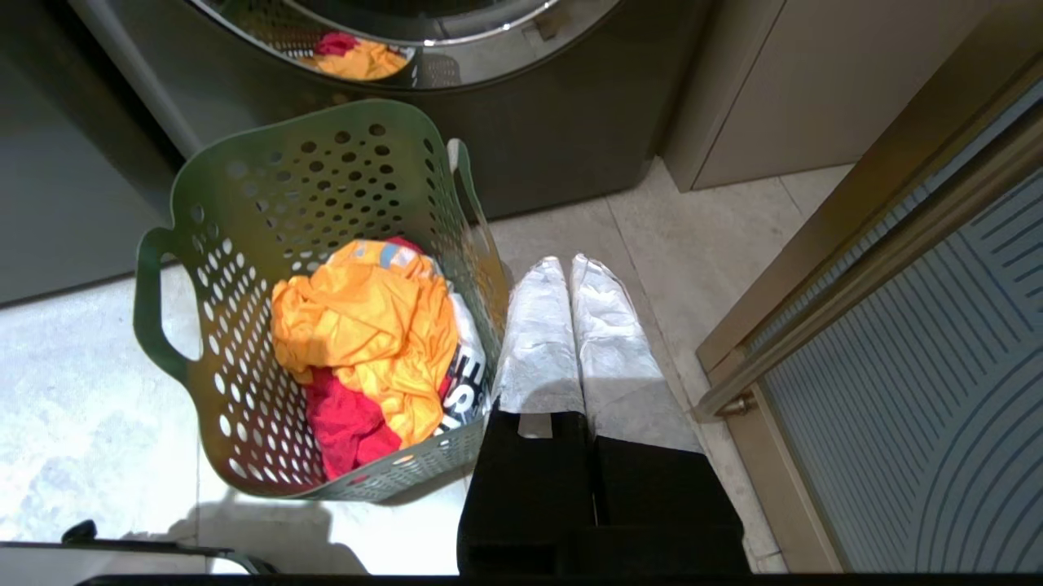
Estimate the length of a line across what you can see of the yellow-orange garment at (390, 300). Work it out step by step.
True size ≈ 19.3 cm
Opposite edges: (340, 380), (420, 255)
Size in pixels = √((420 - 340)² + (380 - 255)²) = 148 px
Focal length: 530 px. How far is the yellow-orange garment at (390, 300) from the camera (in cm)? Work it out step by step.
Distance from the camera = focal length · true size / size in pixels = 530 · 19.3 / 148 = 69.1 cm
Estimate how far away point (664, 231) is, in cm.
90.6
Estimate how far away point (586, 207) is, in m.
0.924
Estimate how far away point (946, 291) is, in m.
0.388
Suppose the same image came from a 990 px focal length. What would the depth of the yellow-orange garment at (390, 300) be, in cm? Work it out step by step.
Distance from the camera = focal length · true size / size in pixels = 990 · 19.3 / 148 = 129.1 cm
